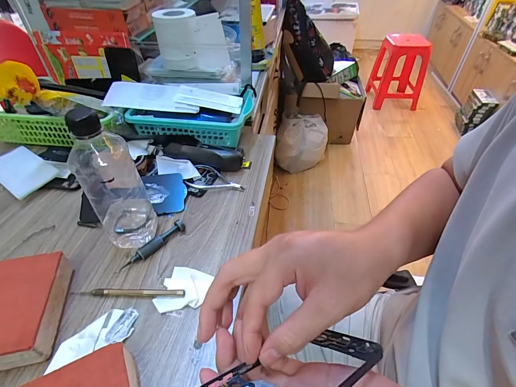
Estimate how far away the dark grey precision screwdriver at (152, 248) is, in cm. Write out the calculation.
Edge pixels: (119, 271), (184, 223)
Physical size parallel to the image plane ≈ 11.0 cm
Size in the image = sqrt((184 - 119)^2 + (271 - 223)^2) = 81 px
Focal length ≈ 290 px
Depth = focal length * physical size / size in the image = 290 * 11.0 / 81 = 39.4 cm
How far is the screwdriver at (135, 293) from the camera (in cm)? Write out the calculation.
Edge pixels: (71, 293), (185, 293)
Physical size parallel to the image plane ≈ 13.9 cm
Size in the image = 185 - 71 = 114 px
Depth = focal length * physical size / size in the image = 290 * 13.9 / 114 = 35.4 cm
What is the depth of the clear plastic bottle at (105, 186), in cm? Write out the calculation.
Edge pixels: (73, 108), (142, 245)
Physical size parallel to the image plane ≈ 19.1 cm
Size in the image = sqrt((142 - 73)^2 + (245 - 108)^2) = 153 px
Depth = focal length * physical size / size in the image = 290 * 19.1 / 153 = 36.2 cm
